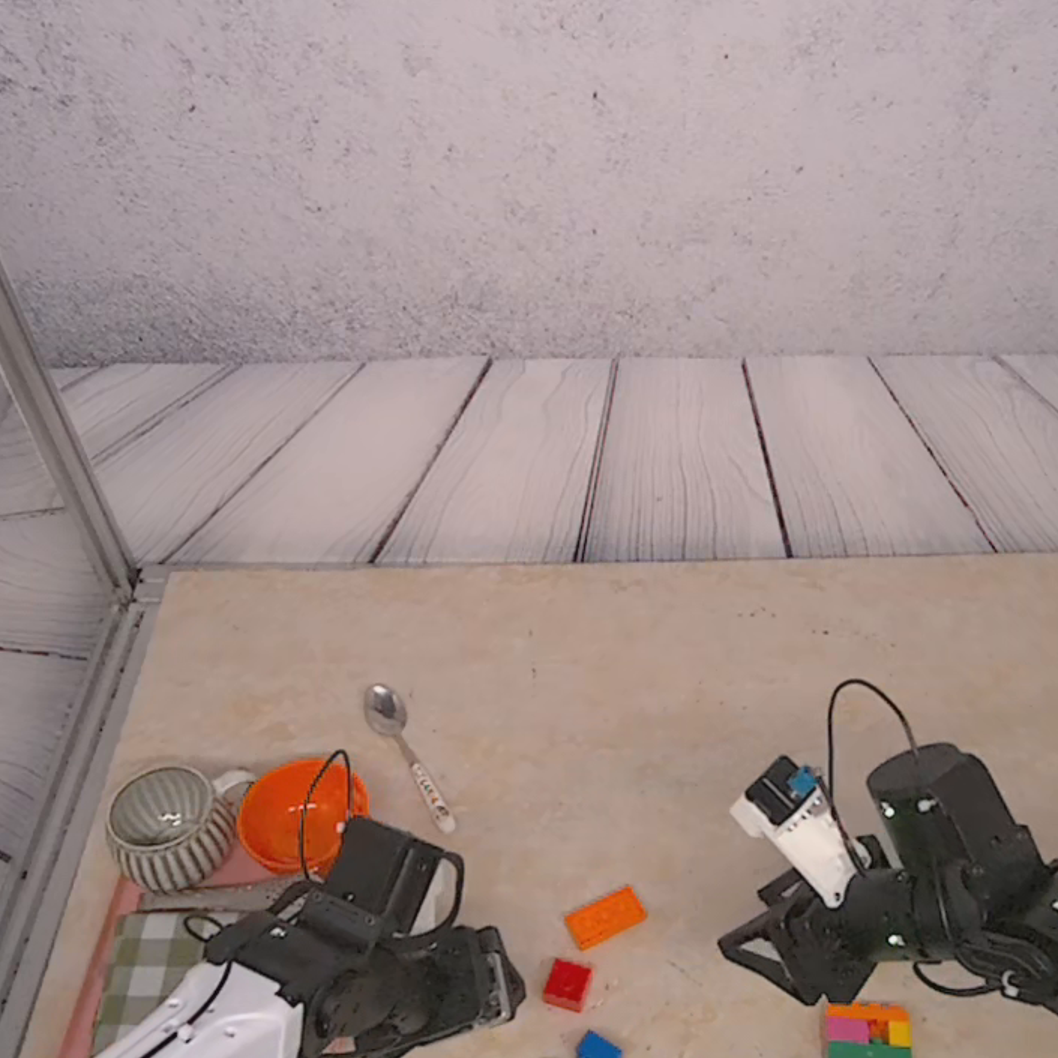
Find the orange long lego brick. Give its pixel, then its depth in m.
(620, 911), 0.968 m
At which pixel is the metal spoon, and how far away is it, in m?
(384, 704), 1.095 m
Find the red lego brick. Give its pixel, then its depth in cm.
(568, 983), 91.3 cm
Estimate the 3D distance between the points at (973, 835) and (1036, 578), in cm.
70.0
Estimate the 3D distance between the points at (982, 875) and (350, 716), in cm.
67.2
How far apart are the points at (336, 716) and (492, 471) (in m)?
0.297
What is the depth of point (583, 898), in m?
0.988
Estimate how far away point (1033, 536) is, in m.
1.256
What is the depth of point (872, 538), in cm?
125.4
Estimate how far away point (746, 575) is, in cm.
124.5
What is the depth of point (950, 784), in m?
0.616
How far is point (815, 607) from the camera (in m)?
1.208
